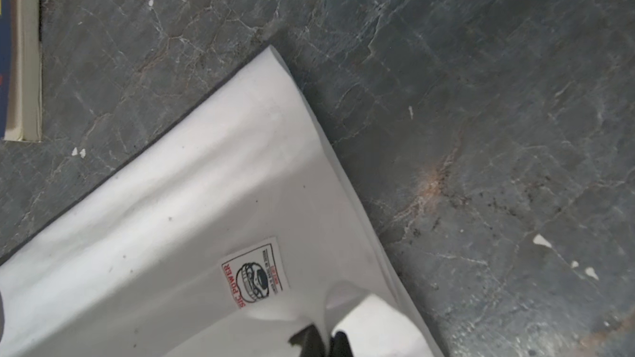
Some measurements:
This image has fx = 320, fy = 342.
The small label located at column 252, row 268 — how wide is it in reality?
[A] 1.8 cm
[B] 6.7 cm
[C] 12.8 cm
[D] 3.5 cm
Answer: D
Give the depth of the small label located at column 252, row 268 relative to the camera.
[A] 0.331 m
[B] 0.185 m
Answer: B
